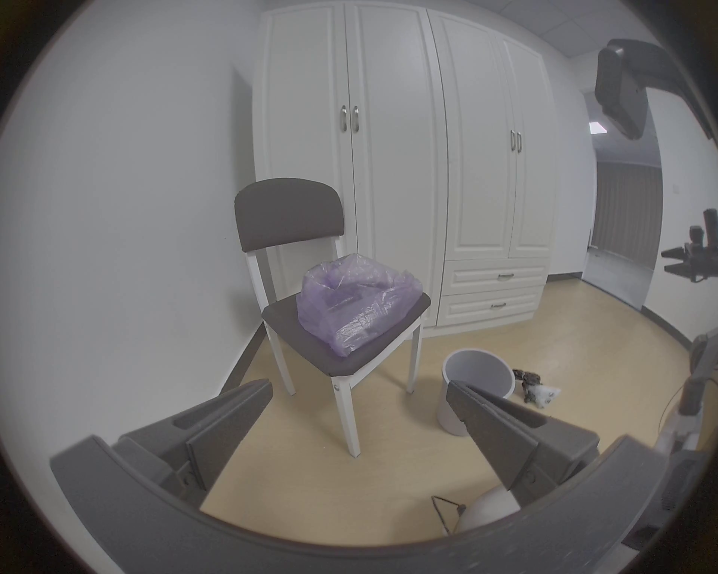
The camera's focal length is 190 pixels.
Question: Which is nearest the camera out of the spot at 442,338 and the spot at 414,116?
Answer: spot at 414,116

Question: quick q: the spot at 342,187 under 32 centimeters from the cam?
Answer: no

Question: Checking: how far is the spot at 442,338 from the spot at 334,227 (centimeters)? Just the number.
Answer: 82.0

